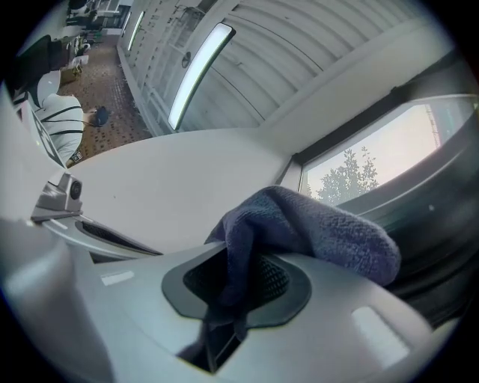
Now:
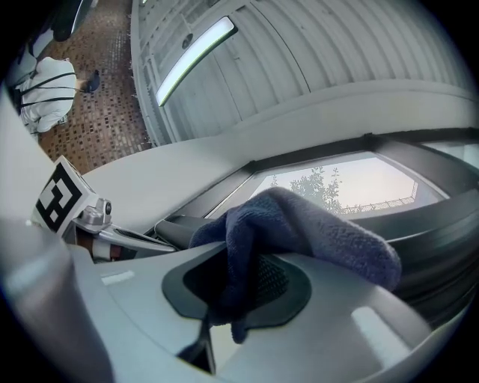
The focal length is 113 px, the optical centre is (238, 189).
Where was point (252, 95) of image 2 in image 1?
[267, 92]
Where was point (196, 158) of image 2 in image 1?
[247, 149]
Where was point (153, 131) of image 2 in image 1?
hidden
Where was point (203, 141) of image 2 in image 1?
[246, 131]
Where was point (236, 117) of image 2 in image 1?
[257, 118]
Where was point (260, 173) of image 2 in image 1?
[310, 163]
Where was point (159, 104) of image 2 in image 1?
[174, 127]
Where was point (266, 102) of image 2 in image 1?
[284, 94]
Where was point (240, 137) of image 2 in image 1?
[273, 132]
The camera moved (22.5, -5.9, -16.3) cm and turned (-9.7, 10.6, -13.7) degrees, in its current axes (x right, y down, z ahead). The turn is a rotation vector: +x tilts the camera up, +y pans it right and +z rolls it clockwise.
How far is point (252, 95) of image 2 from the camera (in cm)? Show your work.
Match in image 1: (267, 92)
Lens distortion: too large to triangulate
Depth by eye ≈ 94.2 cm
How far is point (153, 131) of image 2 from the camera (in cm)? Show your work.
Match in image 1: hidden, so can't triangulate
Depth by eye ≈ 140.0 cm
